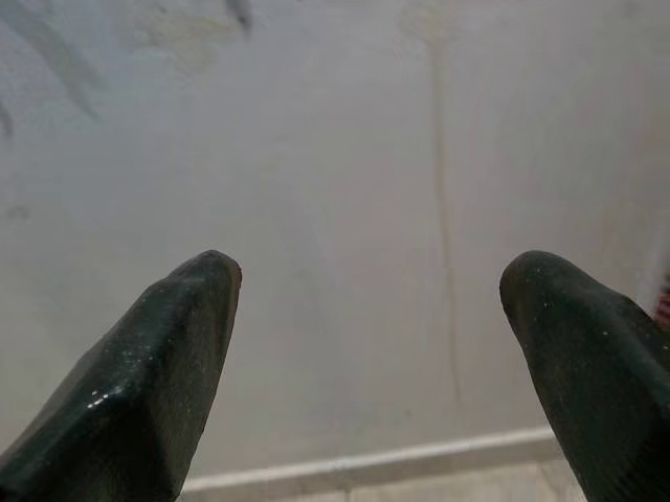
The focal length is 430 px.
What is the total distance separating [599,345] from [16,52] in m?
0.45

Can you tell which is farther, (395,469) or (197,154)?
(395,469)

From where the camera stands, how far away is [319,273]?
0.49 m

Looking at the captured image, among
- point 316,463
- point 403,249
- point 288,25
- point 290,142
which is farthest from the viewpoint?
point 316,463

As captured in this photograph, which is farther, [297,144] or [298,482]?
[298,482]

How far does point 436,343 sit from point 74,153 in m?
0.48

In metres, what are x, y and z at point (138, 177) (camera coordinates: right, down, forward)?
(-0.192, -0.064, 0.417)

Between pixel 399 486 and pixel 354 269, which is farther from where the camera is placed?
pixel 399 486

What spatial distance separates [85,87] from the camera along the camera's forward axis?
369mm

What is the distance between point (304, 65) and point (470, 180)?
7.96 inches

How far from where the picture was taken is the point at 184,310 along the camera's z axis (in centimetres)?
7.0

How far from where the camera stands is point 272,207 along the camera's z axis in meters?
0.44

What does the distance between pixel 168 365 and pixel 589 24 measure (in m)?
0.43

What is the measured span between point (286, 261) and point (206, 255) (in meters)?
0.39

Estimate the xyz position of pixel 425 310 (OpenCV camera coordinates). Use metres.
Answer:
(0.118, 0.086, 0.534)

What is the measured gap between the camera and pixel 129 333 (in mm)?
64

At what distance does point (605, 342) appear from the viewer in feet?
0.21

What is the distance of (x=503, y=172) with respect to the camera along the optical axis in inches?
16.98

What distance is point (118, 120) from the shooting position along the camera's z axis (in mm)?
386

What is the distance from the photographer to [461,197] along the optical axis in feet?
1.47

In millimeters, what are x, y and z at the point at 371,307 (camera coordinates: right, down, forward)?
(48, 82, 528)

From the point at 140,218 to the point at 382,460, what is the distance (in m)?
0.57

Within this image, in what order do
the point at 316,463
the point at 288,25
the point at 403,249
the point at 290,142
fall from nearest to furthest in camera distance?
the point at 288,25
the point at 290,142
the point at 403,249
the point at 316,463
